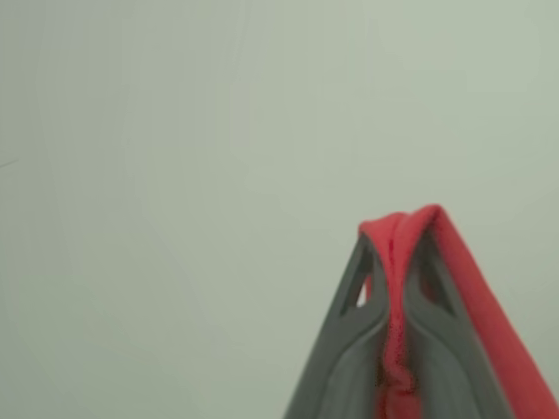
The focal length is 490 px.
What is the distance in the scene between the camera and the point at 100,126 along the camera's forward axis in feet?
2.182

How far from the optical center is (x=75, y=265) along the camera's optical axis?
26.61 inches

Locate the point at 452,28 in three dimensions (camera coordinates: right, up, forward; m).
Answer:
(0.267, 0.287, 0.723)

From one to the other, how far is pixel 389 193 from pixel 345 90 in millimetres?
165

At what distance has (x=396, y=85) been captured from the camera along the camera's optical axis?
715 mm

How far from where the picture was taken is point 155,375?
0.680m

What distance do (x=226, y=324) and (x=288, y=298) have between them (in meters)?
0.088

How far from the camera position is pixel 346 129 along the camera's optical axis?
70.6cm

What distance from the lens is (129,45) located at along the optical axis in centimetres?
67.0

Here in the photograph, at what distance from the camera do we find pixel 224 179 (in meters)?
0.685

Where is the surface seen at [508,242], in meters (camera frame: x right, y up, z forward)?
(0.369, -0.055, 0.734)

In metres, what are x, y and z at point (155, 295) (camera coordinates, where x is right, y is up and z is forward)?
(-0.155, -0.112, 0.685)

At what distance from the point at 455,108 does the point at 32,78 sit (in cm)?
56.3

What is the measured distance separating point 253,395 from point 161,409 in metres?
0.115

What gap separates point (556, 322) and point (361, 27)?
58.0 cm

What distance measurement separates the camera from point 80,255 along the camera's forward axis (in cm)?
67.5

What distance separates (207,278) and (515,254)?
1.562ft

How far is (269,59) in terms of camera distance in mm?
693
